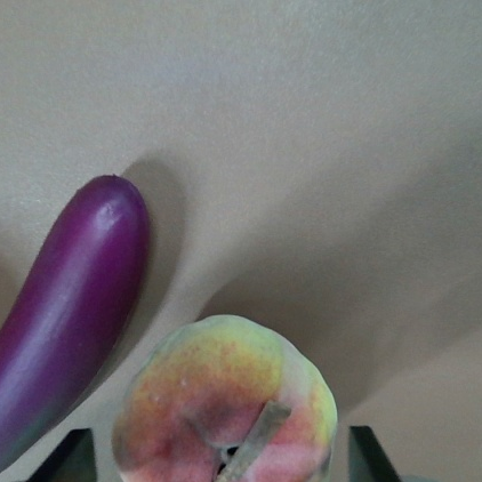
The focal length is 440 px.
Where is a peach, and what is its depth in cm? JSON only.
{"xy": [226, 441], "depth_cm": 12.9}
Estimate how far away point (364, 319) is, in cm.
18.4
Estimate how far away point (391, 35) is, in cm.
15.4
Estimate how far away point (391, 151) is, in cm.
16.5
